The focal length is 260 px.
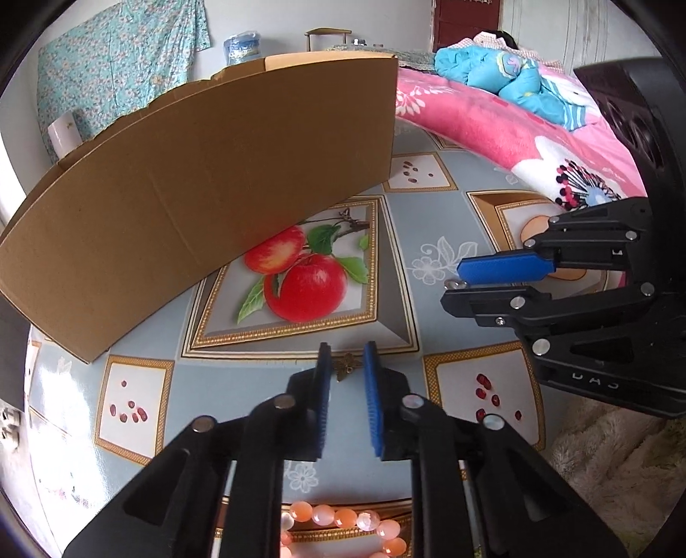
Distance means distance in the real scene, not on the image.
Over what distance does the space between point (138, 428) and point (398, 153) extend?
1.035 ft

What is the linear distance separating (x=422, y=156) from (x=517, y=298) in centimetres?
20.0

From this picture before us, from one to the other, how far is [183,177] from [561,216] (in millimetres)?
209

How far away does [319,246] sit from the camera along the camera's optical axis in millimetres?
172

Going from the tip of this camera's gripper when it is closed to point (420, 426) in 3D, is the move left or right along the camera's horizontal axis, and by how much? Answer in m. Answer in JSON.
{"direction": "right", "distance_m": 0.022}

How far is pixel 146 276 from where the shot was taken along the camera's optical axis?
12.4cm

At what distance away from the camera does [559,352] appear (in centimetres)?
6.5

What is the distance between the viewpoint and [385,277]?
15.6cm

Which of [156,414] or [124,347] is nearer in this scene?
[156,414]

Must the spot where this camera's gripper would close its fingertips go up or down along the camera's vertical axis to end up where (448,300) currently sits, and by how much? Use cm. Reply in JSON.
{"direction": "up", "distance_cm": 2.9}

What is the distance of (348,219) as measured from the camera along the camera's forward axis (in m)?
0.19

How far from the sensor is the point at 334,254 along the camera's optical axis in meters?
0.17

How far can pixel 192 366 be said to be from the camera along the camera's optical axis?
0.12m

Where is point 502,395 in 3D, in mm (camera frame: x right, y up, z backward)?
(81, -54, -109)

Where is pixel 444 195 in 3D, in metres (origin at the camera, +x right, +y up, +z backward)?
(0.085, 0.079, -0.202)

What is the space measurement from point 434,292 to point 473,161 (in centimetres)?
17.6

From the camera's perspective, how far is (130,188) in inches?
3.43

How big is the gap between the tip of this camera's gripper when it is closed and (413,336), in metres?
0.04

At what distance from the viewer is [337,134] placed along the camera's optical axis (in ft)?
0.49

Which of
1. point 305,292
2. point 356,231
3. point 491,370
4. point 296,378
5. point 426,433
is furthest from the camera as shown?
point 356,231

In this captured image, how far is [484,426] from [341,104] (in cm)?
17.4

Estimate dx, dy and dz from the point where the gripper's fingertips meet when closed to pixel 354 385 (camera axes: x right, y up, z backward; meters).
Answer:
(0.006, -0.011, 0.011)

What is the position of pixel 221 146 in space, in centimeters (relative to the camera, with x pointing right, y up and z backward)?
(-6.1, 7.1, -10.8)

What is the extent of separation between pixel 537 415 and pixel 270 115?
21.1cm

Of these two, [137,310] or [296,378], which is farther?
[137,310]

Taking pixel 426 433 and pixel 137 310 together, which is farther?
pixel 137 310

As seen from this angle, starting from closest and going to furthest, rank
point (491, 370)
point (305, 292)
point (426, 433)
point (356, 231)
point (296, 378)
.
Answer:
point (426, 433) < point (296, 378) < point (491, 370) < point (305, 292) < point (356, 231)
